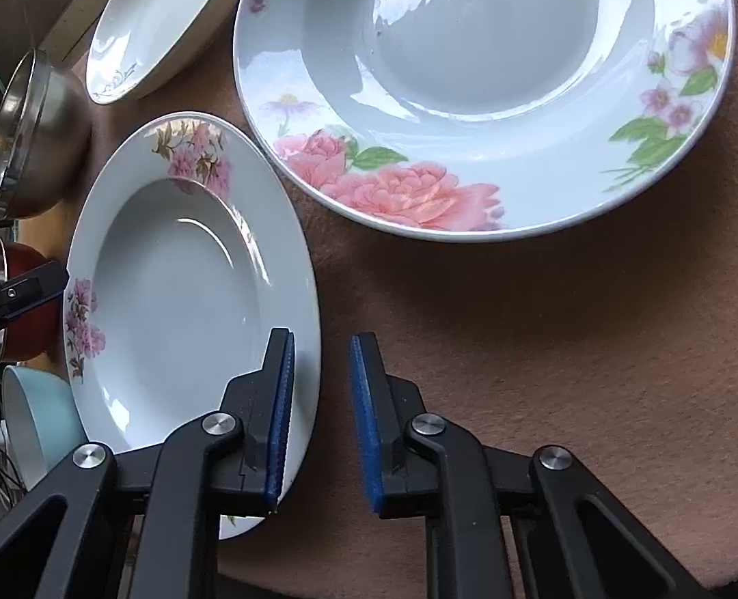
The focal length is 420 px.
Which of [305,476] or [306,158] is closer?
[306,158]

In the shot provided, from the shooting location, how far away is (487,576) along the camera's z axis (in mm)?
49

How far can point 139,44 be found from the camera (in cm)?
23.3

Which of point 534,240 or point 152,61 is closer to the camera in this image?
point 534,240

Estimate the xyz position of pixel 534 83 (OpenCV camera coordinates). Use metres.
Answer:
(0.055, -0.066, 0.115)

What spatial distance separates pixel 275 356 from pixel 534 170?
8.4 cm

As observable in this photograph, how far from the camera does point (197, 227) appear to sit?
0.180 m

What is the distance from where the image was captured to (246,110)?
132 millimetres

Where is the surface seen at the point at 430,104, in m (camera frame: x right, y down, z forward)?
(0.022, -0.065, 0.132)

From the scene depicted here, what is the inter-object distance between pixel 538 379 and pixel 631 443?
3.9cm

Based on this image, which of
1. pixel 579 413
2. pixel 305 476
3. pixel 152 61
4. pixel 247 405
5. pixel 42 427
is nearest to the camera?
pixel 247 405

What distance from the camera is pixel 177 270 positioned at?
190mm

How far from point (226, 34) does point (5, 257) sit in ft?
0.781

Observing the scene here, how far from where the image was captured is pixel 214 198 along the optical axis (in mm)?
159

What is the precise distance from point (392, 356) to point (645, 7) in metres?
0.144

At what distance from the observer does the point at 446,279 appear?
0.136 meters

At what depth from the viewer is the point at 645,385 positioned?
0.106 metres

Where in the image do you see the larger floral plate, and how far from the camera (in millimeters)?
[485, 24], 121 millimeters
